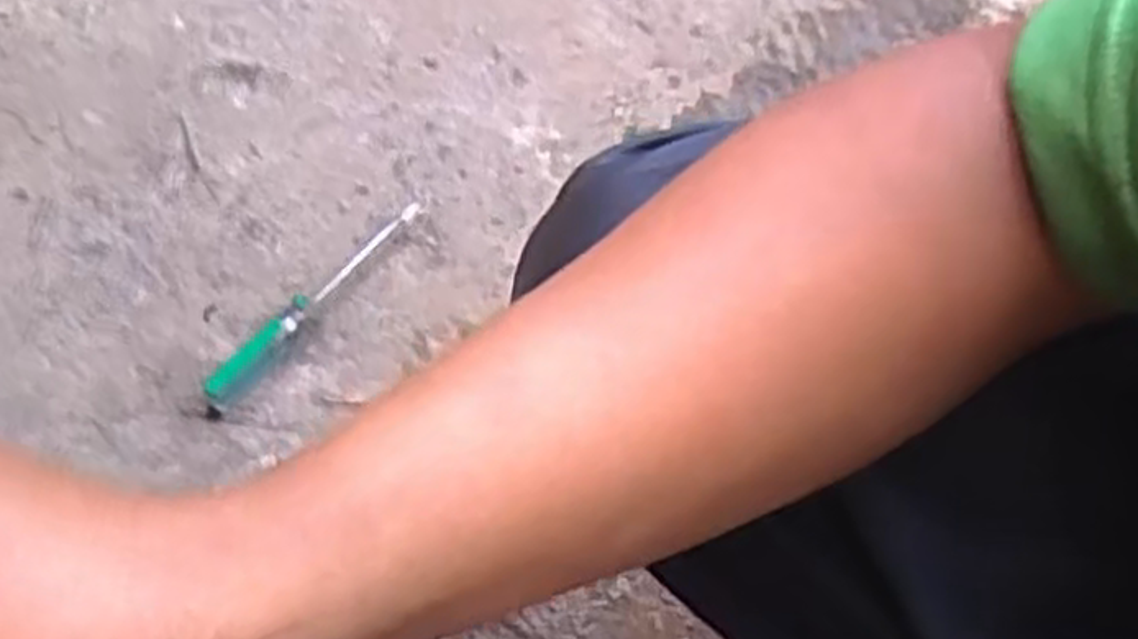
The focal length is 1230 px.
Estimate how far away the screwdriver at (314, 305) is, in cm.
78.7
